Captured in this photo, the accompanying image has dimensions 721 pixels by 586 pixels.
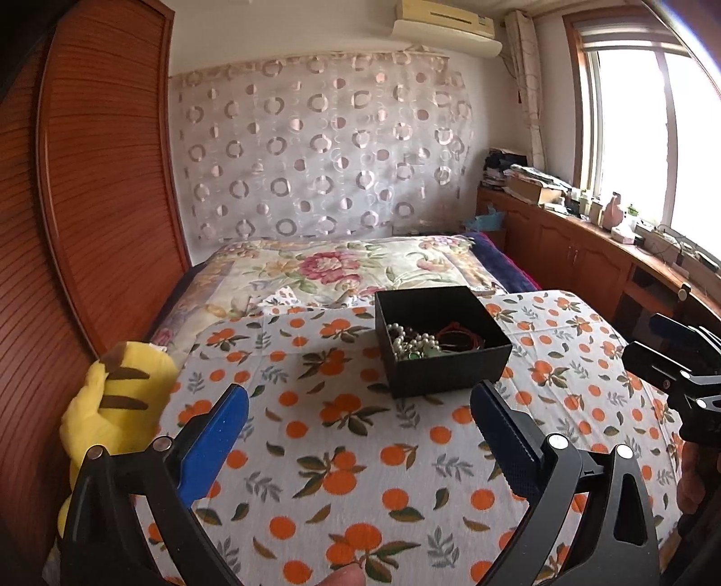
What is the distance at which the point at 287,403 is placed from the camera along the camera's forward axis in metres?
0.271

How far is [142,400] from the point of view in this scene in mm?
360

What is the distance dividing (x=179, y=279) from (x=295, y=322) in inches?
39.76

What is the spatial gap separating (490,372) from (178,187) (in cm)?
235.0

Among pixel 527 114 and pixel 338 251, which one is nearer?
pixel 338 251

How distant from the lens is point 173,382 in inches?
17.34

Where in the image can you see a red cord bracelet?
(460, 336)

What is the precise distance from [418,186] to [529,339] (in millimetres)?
1949

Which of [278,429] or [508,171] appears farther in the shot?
[508,171]

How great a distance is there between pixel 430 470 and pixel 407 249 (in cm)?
120.5

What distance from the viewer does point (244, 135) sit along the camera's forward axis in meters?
1.615

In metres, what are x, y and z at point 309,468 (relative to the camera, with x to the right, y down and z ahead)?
(-0.044, 0.140, 0.209)

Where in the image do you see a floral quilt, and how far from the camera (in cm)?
(343, 266), 118.4 cm

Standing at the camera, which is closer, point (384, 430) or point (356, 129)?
point (384, 430)

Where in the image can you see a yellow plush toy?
[113, 406]

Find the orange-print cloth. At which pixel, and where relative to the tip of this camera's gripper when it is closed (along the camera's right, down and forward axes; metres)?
(343, 451), offset (-0.015, 0.094, 0.094)

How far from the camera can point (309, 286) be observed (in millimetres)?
1055

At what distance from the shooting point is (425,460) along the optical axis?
21.3 cm

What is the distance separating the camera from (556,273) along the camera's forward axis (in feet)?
4.479

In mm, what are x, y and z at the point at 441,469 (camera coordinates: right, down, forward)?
(70, 140, 203)

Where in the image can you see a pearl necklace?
[408,345]

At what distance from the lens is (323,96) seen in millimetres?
1556
